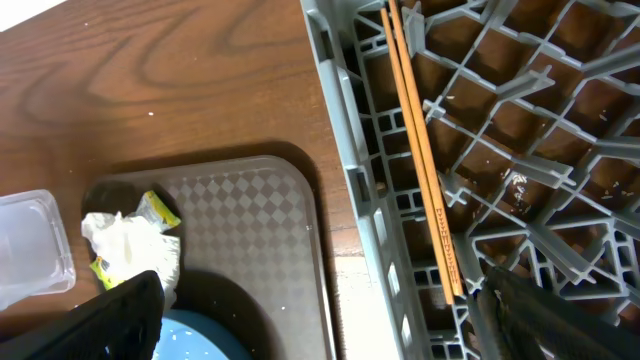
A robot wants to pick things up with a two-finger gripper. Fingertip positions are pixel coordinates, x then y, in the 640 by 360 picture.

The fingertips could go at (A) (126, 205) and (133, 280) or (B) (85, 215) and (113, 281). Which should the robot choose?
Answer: A

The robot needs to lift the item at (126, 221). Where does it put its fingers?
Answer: [[111, 201], [139, 276]]

